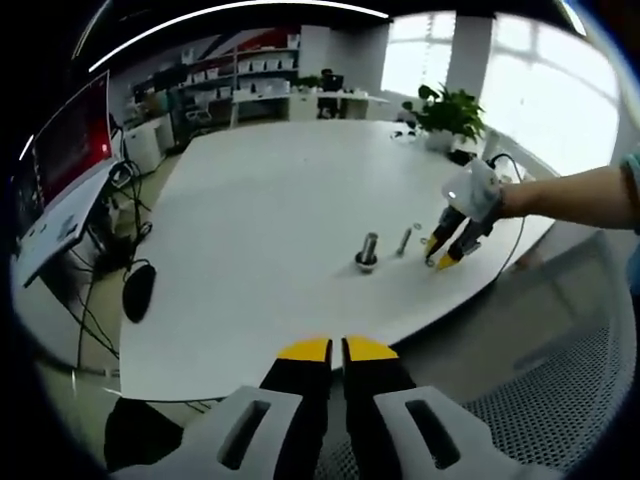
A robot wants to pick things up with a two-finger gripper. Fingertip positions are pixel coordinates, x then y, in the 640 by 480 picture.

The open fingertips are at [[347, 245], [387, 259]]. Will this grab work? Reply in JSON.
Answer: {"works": true}

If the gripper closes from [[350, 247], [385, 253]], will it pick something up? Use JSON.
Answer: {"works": true}

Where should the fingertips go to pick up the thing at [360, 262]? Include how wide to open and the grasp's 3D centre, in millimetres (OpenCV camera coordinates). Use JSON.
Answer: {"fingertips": [[354, 251], [381, 251]], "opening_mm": 44, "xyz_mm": [54, 13, 323]}

